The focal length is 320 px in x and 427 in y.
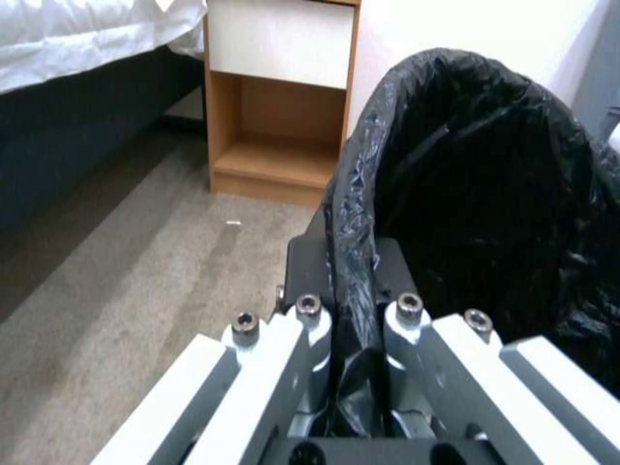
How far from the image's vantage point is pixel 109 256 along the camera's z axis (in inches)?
28.22

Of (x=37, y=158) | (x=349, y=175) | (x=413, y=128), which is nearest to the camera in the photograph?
(x=349, y=175)

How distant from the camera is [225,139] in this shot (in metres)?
1.02

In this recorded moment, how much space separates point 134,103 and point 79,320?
1.186ft

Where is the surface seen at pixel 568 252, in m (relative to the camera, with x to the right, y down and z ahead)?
(0.165, 0.010, 0.198)

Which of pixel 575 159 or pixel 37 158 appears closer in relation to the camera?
pixel 575 159

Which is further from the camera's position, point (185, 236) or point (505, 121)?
point (185, 236)

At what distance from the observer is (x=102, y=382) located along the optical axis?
506mm

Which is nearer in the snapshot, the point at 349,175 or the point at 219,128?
the point at 349,175

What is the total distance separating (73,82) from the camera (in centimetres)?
52.9

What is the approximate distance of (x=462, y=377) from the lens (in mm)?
68

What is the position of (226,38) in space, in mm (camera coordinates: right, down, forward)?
(-214, -372, 802)

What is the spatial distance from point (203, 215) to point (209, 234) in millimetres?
86

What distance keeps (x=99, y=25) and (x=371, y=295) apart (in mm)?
592

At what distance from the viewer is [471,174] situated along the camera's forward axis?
0.19 m

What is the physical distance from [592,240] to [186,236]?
78.5 centimetres

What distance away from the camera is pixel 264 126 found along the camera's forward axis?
120.1 cm

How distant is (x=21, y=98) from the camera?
1.450 ft

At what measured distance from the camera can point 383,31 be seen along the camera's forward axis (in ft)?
3.68

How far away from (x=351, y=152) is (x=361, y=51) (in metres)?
1.14

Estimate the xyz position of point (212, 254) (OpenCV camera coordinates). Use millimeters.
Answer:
(-237, 41, 762)

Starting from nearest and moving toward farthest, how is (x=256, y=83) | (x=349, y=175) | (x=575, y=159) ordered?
1. (x=349, y=175)
2. (x=575, y=159)
3. (x=256, y=83)

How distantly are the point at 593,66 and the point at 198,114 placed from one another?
1446mm
